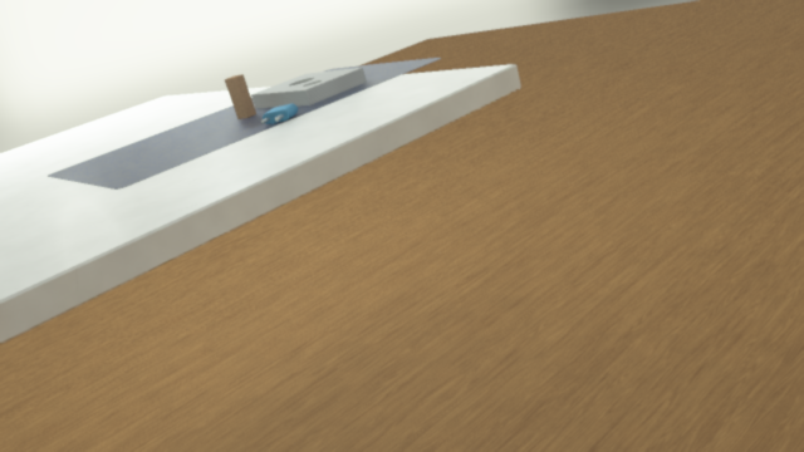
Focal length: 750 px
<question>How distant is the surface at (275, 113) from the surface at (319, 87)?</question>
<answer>0.094 m</answer>
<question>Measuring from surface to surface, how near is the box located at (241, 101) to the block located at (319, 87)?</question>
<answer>0.029 m</answer>
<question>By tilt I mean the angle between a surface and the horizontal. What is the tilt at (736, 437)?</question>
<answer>0°</answer>
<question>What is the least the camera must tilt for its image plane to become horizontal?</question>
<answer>71°</answer>
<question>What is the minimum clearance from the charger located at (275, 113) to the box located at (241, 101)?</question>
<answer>0.076 m</answer>
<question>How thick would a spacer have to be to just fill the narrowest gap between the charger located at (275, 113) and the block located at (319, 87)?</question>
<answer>0.041 m</answer>
